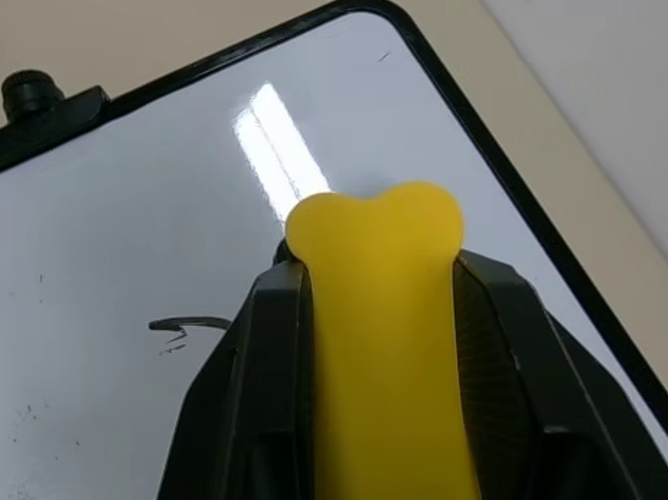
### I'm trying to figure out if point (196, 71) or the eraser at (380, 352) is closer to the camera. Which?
It looks like the eraser at (380, 352) is nearer.

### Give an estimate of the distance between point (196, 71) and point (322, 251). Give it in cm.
Best guess: 6.4 cm.

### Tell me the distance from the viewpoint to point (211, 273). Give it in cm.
Maybe 12.2 cm.

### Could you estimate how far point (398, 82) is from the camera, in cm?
Close to 13.0 cm.

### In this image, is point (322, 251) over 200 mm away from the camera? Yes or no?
No

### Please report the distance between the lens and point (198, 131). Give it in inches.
Its depth is about 5.1 in.

